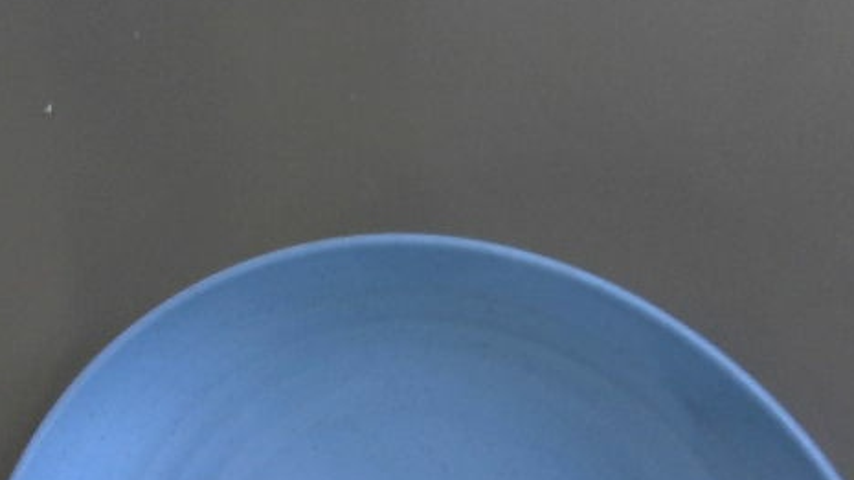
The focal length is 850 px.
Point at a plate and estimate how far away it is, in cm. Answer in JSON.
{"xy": [348, 414], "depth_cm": 22.5}
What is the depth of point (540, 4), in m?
0.227
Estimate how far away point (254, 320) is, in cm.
21.9
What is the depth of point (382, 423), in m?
0.224
